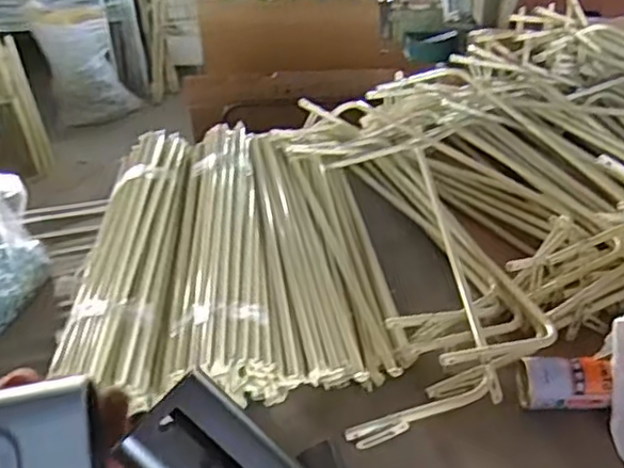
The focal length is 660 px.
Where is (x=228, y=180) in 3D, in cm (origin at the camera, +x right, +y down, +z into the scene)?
(-14.4, -9.7, 123.5)

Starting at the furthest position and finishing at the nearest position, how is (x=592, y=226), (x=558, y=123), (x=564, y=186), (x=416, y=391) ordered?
(x=558, y=123) > (x=564, y=186) > (x=592, y=226) > (x=416, y=391)

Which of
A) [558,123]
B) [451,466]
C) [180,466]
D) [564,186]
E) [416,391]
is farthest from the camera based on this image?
[558,123]

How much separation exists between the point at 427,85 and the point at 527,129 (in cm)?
26.8

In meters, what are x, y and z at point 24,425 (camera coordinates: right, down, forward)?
(-0.115, 0.078, 0.297)

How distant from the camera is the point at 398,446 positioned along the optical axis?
81.8cm

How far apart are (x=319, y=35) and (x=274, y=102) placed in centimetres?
50.5

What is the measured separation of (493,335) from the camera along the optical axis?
95.2cm

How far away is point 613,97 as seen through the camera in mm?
1367

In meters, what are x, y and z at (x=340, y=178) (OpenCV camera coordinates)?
(0.063, -0.113, 1.347)

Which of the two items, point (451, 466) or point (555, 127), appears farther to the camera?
point (555, 127)

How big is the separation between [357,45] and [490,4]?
979mm

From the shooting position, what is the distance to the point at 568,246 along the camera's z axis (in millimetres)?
953

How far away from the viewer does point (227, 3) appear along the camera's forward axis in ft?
8.376

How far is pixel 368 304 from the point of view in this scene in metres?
1.005

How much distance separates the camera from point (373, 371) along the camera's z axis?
3.021 feet

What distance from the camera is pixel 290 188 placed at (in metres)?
1.261

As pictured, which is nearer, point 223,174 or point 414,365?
point 414,365

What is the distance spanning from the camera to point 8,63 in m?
2.608

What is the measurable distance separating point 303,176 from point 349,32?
1524 mm

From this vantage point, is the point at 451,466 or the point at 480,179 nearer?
the point at 451,466

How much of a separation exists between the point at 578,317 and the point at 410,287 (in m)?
0.271

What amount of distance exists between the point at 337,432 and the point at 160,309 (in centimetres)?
30.9
